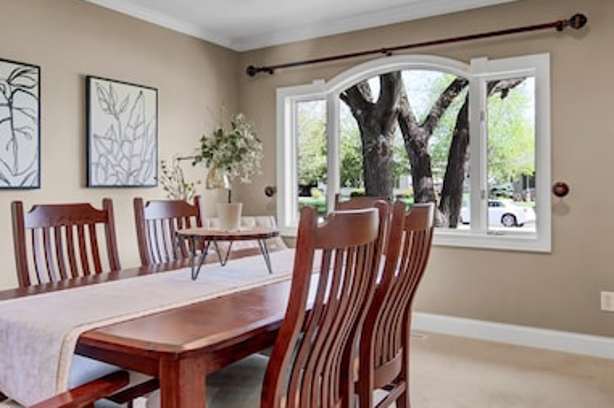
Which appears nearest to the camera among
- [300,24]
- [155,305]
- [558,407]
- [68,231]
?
[155,305]

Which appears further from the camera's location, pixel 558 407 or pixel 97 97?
pixel 97 97

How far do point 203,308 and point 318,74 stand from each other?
3.33 meters

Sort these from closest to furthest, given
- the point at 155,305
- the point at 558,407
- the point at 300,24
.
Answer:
1. the point at 155,305
2. the point at 558,407
3. the point at 300,24

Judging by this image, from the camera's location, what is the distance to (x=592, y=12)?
11.5 ft

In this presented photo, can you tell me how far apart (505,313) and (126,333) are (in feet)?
10.3

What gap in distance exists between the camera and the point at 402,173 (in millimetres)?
4366

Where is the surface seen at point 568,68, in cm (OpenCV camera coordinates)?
(172, -90, 358)

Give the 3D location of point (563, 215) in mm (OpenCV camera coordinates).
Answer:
(1712, 74, 3634)

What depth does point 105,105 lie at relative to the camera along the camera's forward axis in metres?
3.74

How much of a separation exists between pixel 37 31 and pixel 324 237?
288 centimetres

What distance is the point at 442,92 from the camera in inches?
163

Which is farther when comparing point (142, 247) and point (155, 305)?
point (142, 247)

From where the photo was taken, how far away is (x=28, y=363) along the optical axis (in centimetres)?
139

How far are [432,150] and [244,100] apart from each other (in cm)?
186

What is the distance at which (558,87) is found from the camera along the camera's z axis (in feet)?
11.9

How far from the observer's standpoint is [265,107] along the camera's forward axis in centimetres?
490

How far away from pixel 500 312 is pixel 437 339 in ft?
1.59

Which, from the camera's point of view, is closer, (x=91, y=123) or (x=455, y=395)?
(x=455, y=395)

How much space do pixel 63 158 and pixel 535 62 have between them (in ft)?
10.7

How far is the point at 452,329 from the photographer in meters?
4.03

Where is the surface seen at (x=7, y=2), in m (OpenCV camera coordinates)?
(-1.81, -1.21, 3.16)

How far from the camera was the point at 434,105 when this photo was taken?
420 cm
